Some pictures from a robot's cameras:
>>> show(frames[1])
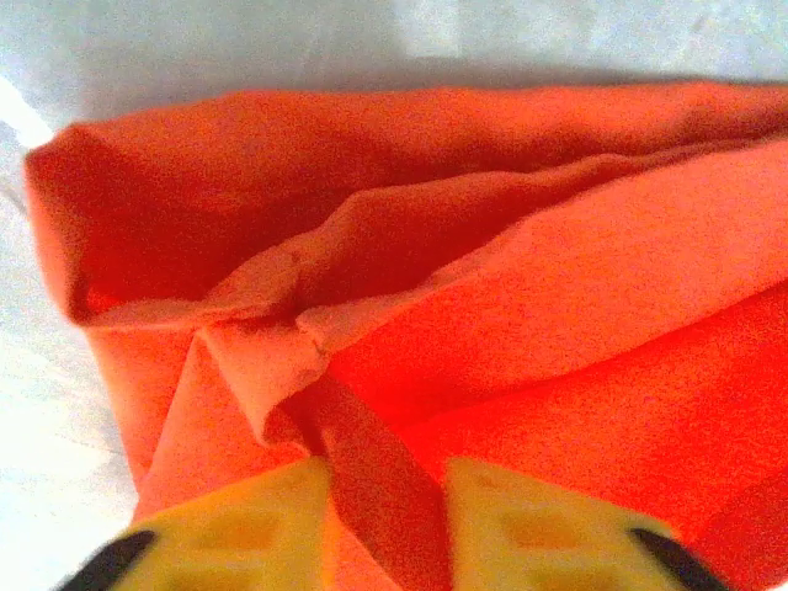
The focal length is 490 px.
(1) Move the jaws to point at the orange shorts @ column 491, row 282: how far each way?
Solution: Right 2.1 cm / up 3.2 cm.
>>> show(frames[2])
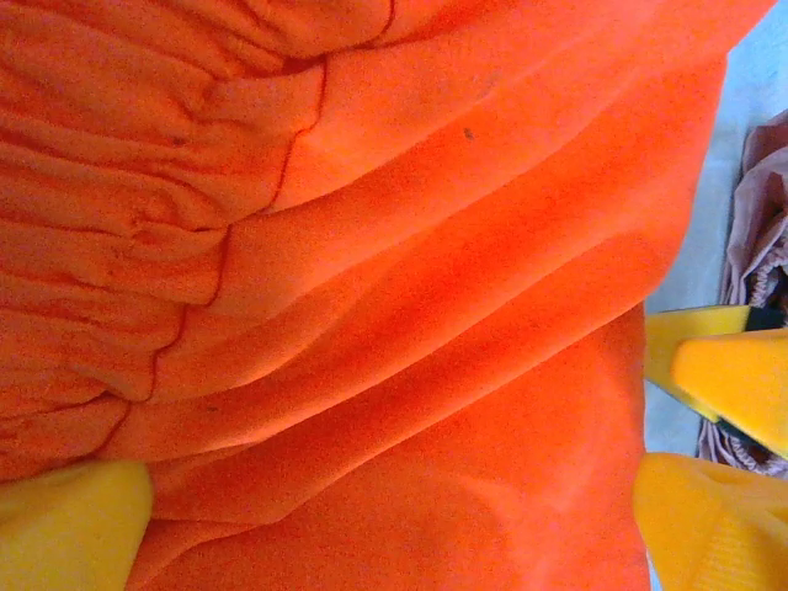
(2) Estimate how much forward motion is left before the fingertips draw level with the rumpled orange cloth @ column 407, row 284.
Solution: 4.4 cm.
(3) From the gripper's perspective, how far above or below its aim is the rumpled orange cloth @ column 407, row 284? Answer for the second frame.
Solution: Up 2.2 cm.
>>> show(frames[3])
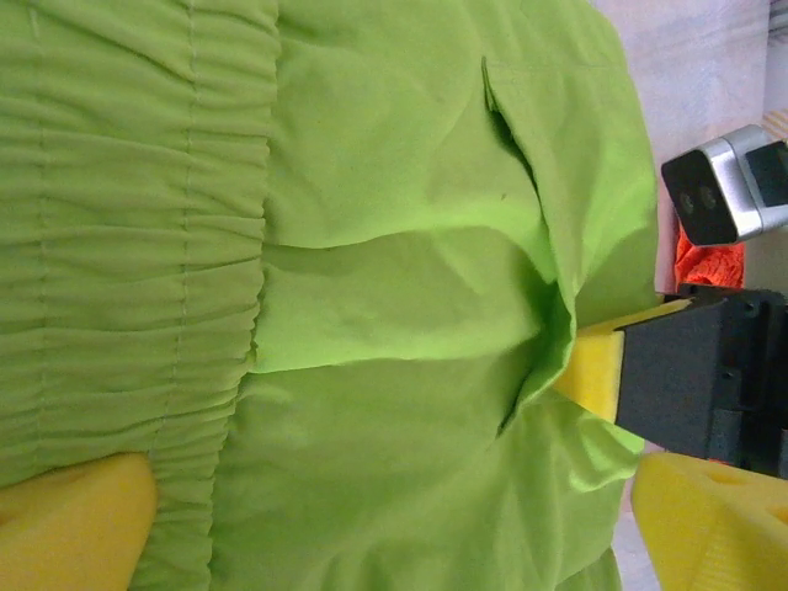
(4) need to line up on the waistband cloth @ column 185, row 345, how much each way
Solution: Left 4.1 cm / up 2.1 cm.
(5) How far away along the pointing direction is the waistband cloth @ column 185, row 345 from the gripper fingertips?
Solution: 1.5 cm.
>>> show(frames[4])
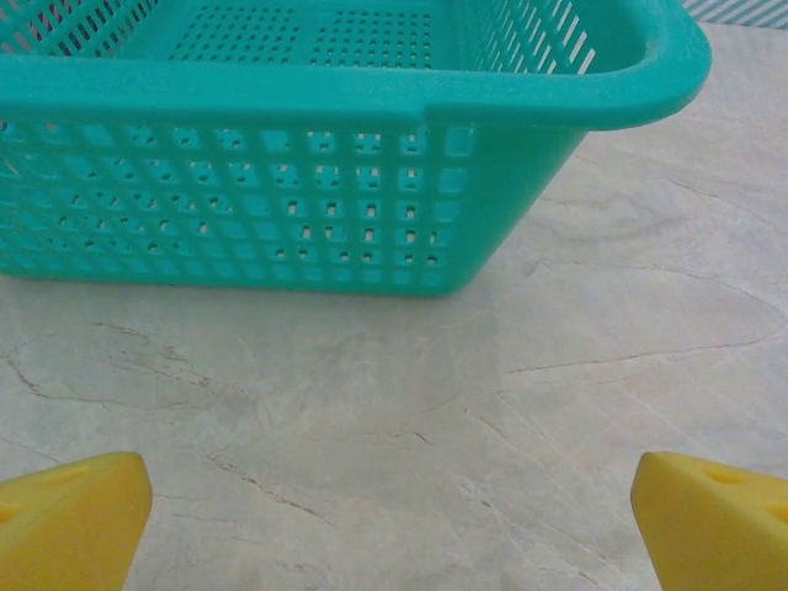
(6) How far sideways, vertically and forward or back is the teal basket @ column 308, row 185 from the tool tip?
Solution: Left 2.1 cm / up 4.4 cm / forward 5.6 cm.
